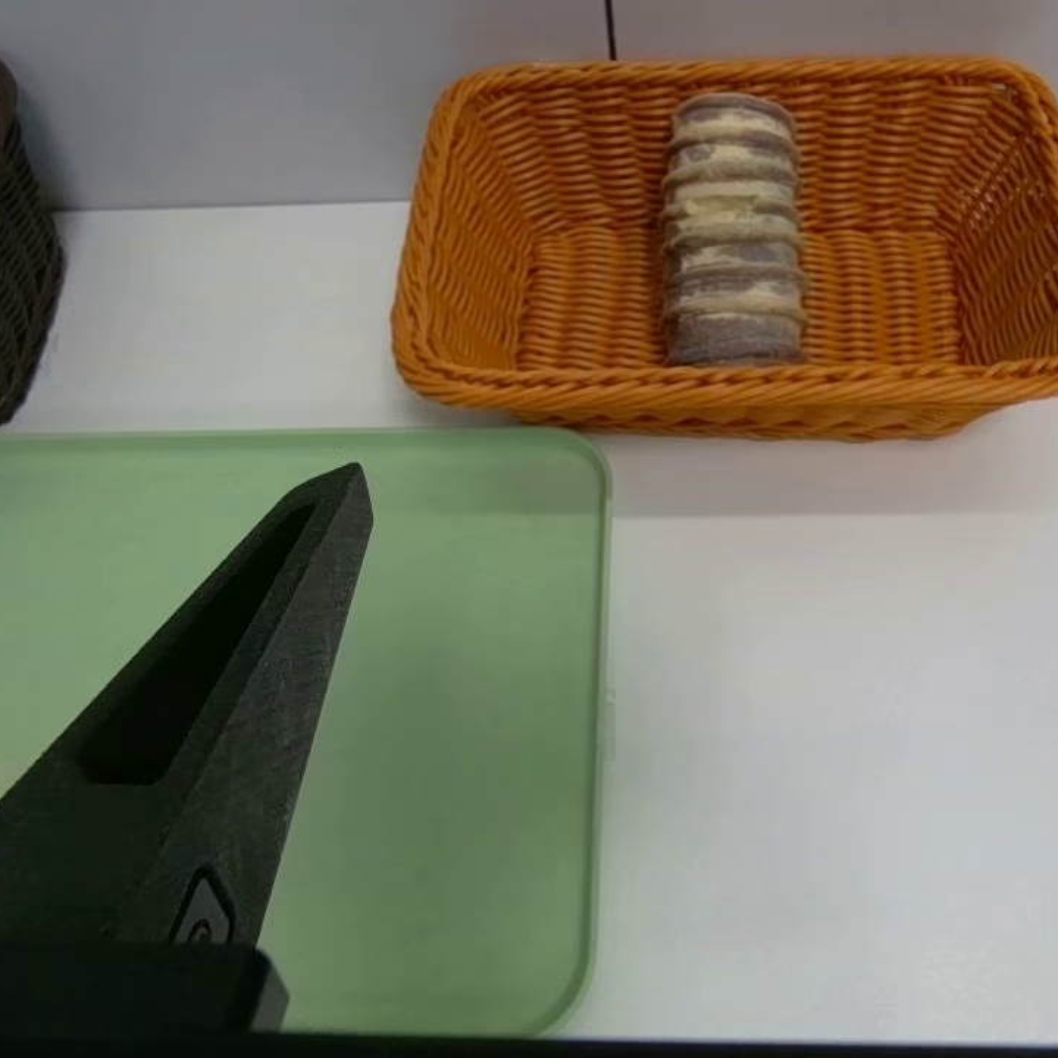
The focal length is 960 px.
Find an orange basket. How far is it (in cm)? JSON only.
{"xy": [955, 303], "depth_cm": 48.4}
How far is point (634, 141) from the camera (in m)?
0.49
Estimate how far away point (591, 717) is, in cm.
40.8
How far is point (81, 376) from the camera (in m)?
0.51
